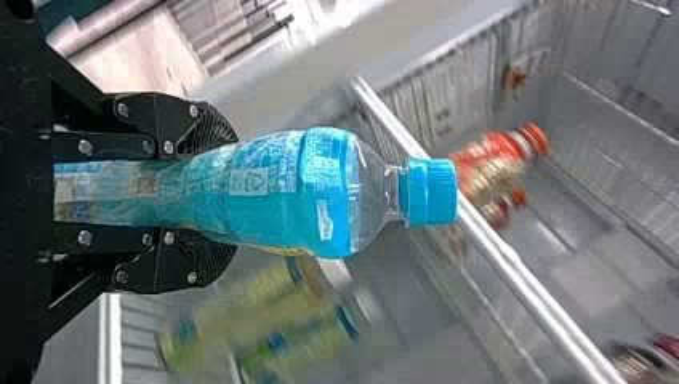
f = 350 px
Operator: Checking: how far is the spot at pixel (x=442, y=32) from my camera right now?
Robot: It's roughly 36.3 cm from the lens.
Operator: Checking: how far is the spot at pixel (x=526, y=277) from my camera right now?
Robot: It's roughly 20.2 cm from the lens.
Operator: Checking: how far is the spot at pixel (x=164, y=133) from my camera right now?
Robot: It's roughly 13.0 cm from the lens.
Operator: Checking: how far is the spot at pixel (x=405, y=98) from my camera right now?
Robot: It's roughly 41.0 cm from the lens.
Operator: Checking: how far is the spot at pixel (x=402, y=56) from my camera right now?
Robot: It's roughly 36.4 cm from the lens.
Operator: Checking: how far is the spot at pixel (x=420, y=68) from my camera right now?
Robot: It's roughly 38.5 cm from the lens.
